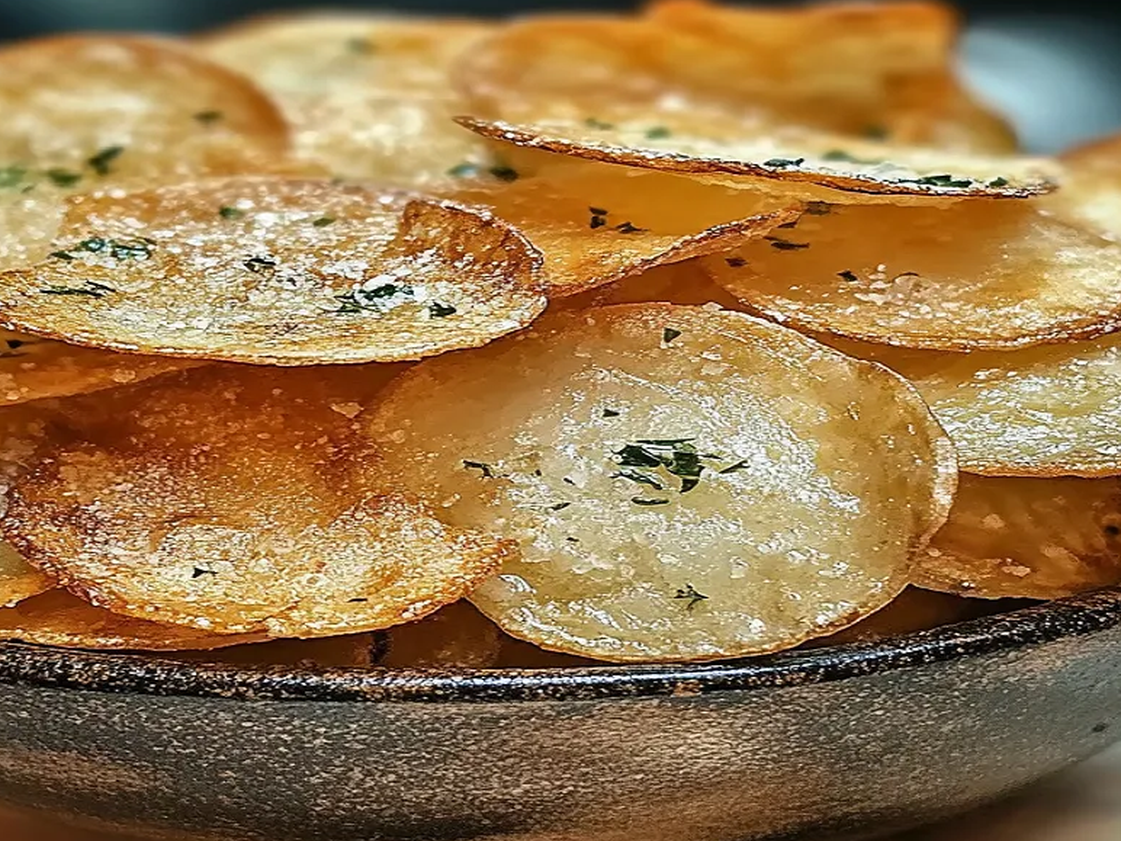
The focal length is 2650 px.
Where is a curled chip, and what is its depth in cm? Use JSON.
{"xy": [777, 159], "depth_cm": 24.5}
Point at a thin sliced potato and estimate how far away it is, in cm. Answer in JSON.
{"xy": [270, 278], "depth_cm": 24.1}
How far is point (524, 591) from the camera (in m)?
0.223
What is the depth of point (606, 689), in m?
0.217
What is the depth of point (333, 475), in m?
0.233
